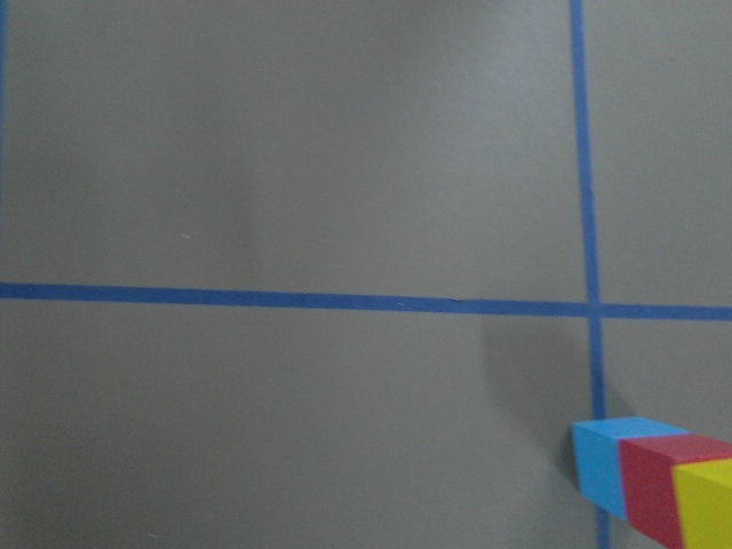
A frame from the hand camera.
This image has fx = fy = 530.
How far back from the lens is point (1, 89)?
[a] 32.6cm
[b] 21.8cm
a
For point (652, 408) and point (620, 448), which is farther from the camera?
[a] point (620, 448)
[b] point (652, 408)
b
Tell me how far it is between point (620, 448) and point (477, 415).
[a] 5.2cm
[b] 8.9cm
b
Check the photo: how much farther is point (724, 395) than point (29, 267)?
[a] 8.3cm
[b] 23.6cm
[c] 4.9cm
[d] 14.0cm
c
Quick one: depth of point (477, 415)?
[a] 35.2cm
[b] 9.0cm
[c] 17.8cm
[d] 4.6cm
a
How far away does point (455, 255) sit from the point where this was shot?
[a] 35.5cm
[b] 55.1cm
a
